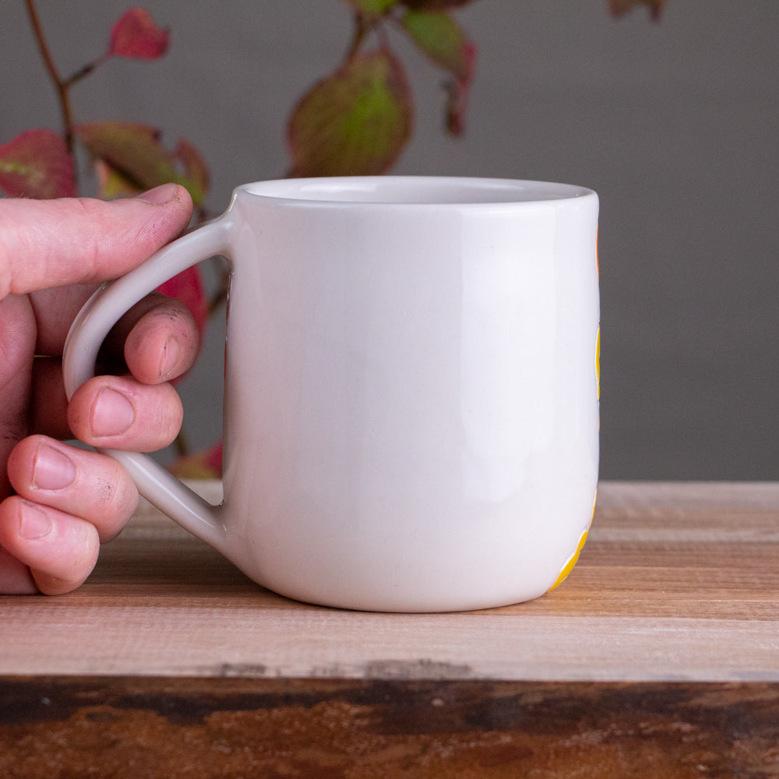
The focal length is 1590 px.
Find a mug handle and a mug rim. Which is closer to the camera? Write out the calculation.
Mug handle: pixel (88, 355), depth ≈ 34.4 cm
Mug rim: pixel (417, 191), depth ≈ 37.9 cm
Compare the depths: 34.4 < 37.9
Closer: mug handle
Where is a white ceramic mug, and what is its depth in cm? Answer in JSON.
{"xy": [392, 387], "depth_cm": 32.4}
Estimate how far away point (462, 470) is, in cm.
32.7
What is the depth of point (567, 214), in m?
0.333
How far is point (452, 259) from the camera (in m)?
0.322
